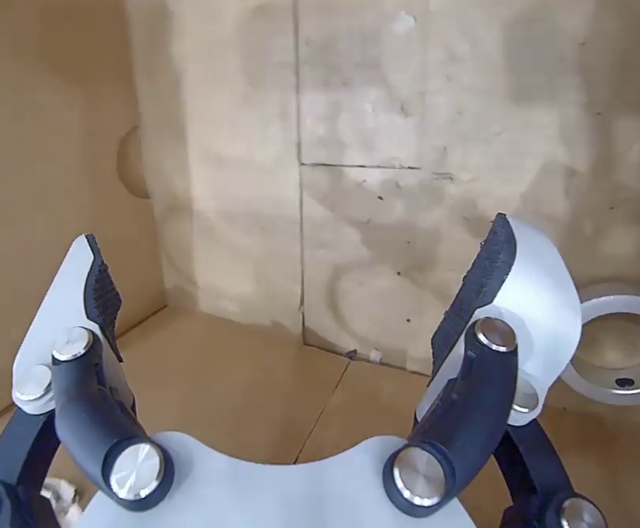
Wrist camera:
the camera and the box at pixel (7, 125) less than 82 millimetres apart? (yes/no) No.
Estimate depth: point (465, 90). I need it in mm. 154 millimetres.
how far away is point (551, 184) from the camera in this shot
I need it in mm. 155 millimetres.
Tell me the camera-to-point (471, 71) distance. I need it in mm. 151 millimetres.
